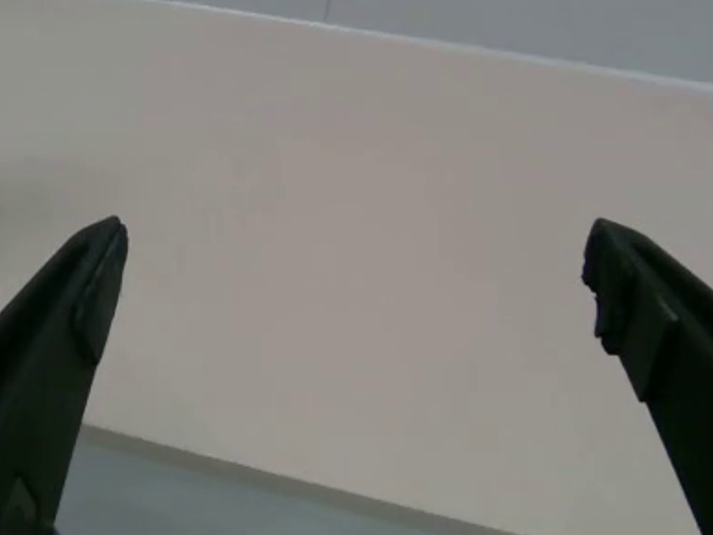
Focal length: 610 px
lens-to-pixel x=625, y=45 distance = 753 millimeters.
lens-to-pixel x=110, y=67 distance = 607 millimeters.
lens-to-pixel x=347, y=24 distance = 776 millimeters.
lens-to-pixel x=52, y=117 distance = 528 millimeters.
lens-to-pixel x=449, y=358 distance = 370 millimeters.
